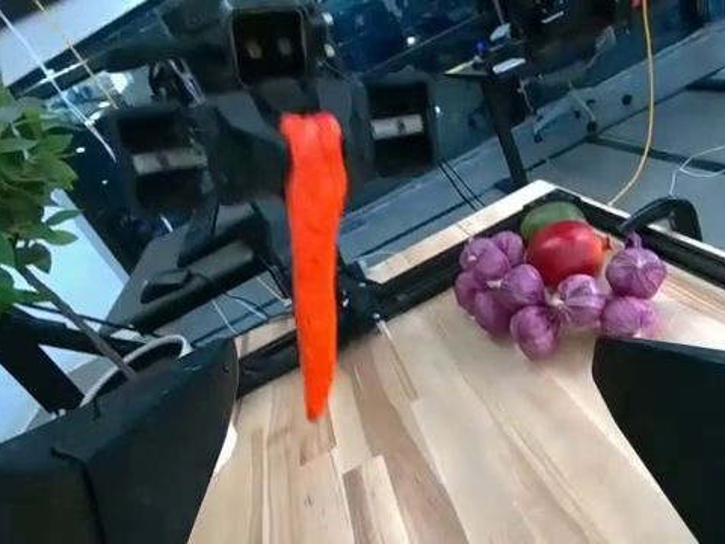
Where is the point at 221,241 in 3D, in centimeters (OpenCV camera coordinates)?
(-31.8, -7.0, 110.8)

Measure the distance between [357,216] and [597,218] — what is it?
320.7 cm

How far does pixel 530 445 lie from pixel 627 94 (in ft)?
12.28

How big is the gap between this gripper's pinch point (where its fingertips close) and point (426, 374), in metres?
0.45

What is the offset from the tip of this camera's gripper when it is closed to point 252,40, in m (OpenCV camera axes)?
(-0.082, -0.165, 0.199)

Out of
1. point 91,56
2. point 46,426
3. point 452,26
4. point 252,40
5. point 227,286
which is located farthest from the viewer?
point 452,26

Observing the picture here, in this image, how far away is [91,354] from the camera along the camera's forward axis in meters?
0.64

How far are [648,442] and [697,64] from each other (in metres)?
4.24

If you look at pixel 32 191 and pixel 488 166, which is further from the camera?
pixel 488 166

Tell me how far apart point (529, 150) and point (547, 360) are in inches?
126.39

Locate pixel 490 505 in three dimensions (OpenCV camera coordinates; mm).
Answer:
(100, 183, 378)

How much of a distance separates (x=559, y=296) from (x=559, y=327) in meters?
0.07

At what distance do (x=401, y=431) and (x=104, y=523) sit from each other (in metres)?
0.45

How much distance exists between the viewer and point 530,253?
21.37 inches

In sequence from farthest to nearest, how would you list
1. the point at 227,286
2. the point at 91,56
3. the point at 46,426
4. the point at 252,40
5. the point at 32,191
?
the point at 91,56, the point at 227,286, the point at 32,191, the point at 252,40, the point at 46,426

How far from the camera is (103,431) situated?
6.4cm

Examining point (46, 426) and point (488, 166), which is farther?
point (488, 166)

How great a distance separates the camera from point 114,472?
6.3 cm

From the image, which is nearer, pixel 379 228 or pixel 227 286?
pixel 227 286

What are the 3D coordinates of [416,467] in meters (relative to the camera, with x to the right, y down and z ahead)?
(0.049, 0.178, 0.442)

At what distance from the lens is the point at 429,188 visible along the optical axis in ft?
12.32

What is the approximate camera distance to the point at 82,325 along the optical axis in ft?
1.70

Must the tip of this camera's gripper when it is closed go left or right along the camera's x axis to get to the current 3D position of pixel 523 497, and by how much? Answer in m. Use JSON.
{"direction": "right", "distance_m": 0.111}

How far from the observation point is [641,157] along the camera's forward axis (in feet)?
8.69

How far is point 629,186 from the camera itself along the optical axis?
8.027ft

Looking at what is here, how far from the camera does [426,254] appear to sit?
0.79m

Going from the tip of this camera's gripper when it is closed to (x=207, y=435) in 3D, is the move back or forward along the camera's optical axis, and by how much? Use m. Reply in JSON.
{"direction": "back", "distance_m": 0.019}
